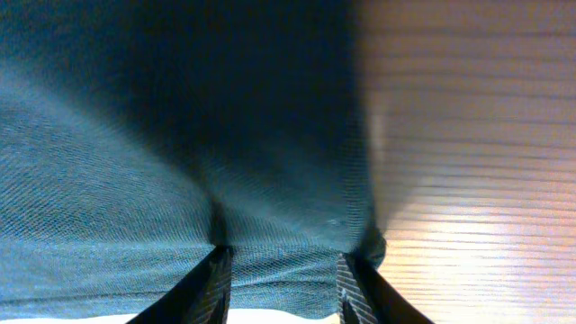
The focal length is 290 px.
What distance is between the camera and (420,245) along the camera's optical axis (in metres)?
0.096

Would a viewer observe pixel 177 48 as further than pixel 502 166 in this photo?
No

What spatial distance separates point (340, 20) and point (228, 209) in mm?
56

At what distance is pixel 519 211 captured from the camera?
0.277ft

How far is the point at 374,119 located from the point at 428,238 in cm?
5.4

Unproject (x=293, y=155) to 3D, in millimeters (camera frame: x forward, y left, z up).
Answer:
(69, -2, 1)

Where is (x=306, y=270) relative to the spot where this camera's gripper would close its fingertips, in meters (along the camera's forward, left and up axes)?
(0.012, -0.008, -0.005)

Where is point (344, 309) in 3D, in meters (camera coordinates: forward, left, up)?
(0.086, -0.017, -0.044)

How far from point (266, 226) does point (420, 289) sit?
77mm

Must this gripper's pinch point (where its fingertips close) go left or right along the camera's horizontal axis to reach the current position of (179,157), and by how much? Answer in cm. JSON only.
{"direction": "left", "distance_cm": 2.5}

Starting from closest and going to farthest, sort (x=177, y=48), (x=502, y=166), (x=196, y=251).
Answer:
(x=177, y=48) < (x=502, y=166) < (x=196, y=251)

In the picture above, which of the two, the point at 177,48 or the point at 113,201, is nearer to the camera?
the point at 177,48

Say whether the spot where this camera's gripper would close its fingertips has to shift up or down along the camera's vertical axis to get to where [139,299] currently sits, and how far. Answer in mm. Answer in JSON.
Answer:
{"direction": "down", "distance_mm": 24}

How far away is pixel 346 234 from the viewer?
91 millimetres

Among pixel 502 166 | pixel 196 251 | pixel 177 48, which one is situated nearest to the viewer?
pixel 177 48

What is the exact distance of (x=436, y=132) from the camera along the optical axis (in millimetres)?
65

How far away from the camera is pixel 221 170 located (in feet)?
0.238

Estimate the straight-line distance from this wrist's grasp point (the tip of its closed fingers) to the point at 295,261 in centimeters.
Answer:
0.8

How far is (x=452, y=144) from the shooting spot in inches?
2.63

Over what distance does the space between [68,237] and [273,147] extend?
0.251 ft

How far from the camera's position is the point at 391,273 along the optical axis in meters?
0.109

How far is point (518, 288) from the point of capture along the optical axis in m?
0.120

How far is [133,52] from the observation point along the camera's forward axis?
5.3 centimetres

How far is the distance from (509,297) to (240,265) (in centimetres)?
11.9

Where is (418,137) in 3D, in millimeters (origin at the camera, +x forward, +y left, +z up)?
(65, -30, 5)
